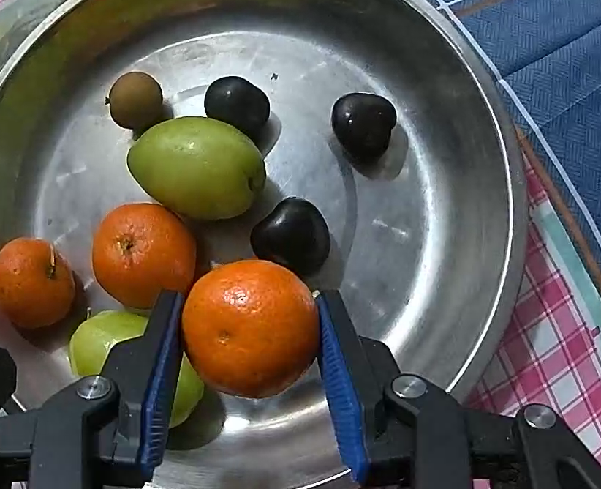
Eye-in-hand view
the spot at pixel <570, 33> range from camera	19.3 cm
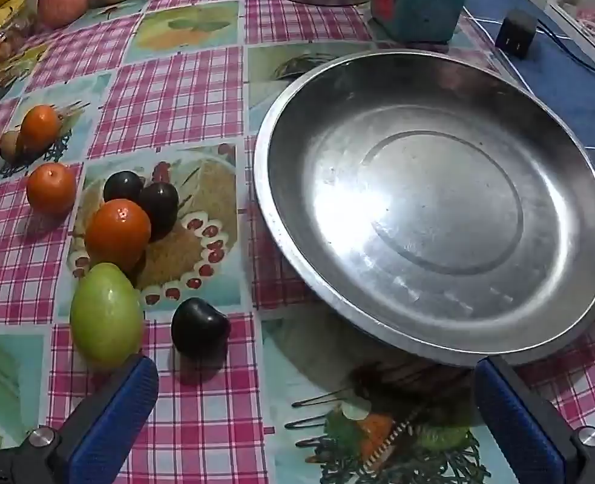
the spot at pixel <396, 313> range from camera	18.2 cm
